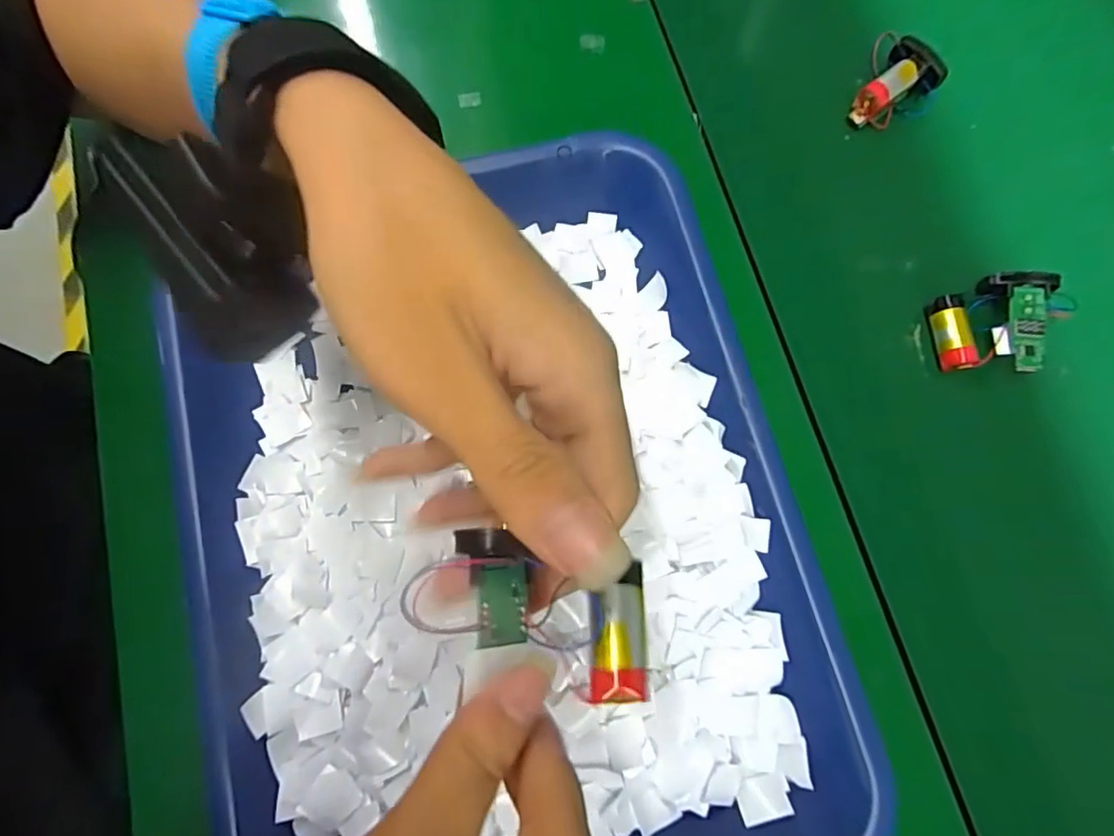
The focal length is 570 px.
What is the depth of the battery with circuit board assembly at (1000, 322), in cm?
28.1
